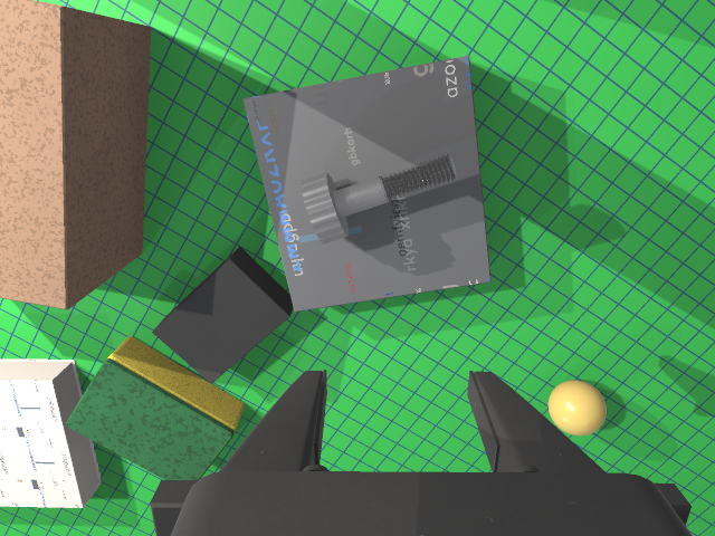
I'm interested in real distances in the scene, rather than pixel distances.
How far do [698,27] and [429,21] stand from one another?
16.1 centimetres

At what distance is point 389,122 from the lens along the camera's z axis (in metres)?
0.296

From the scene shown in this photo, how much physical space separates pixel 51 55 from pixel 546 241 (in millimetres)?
308

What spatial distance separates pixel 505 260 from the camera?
1.187ft

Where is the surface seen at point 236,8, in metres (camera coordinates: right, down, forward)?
(-0.074, -0.158, 0.311)

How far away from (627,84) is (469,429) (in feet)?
0.896

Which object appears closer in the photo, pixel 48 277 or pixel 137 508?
pixel 48 277

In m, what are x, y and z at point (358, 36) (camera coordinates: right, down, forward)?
(0.000, -0.142, 0.314)

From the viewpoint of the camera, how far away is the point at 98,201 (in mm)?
290

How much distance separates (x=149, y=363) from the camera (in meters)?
0.378

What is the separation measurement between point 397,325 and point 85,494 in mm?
293

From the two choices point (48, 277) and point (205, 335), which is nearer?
point (48, 277)

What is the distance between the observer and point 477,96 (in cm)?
32.4

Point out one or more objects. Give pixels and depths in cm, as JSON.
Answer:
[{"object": "ball", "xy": [577, 408], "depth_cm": 36.1}, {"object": "block", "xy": [226, 316], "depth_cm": 35.2}, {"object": "sponge", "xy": [156, 413], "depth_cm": 36.8}, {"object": "box", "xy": [362, 149], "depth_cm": 30.2}, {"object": "bolt", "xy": [364, 194], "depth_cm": 28.5}]

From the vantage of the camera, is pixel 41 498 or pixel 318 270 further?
pixel 41 498

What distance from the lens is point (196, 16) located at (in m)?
0.313

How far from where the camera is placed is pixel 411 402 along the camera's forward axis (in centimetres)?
40.5

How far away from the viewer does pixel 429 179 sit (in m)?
0.282
